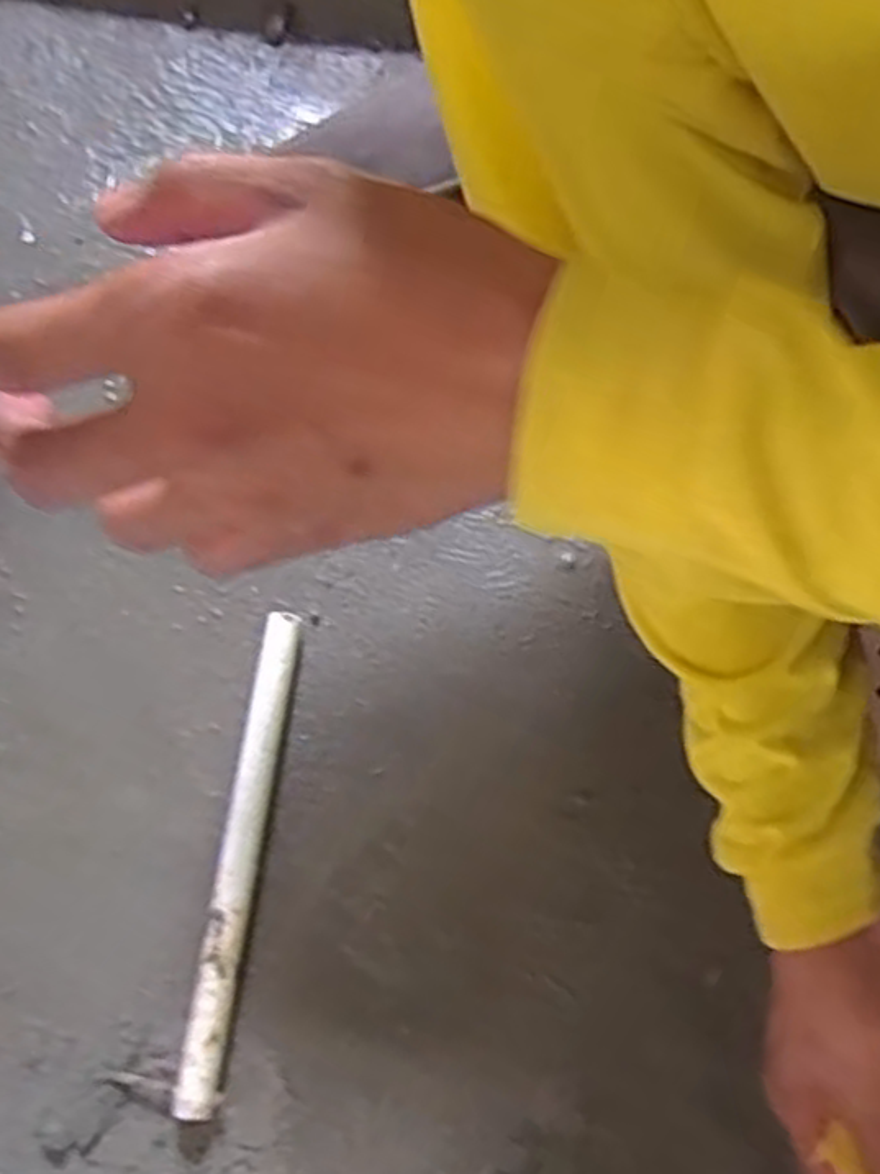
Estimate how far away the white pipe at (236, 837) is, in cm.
61.5
